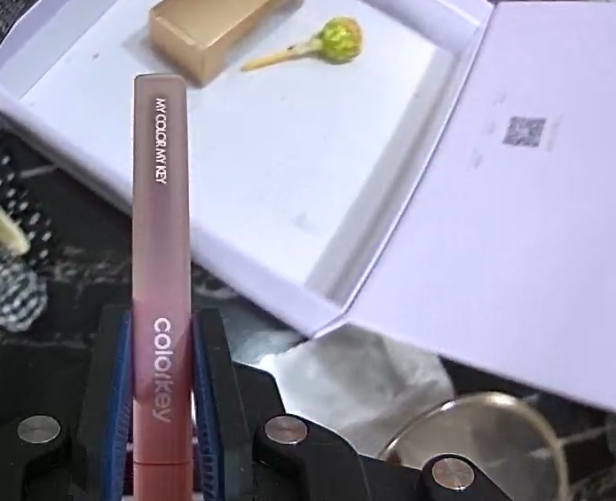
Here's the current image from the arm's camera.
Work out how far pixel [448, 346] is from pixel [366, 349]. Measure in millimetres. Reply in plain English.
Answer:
It's about 90 mm.
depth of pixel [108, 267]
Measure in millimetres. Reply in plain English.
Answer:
269 mm from the camera.
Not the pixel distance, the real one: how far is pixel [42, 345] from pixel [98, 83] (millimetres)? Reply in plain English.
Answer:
It comes to 156 mm.
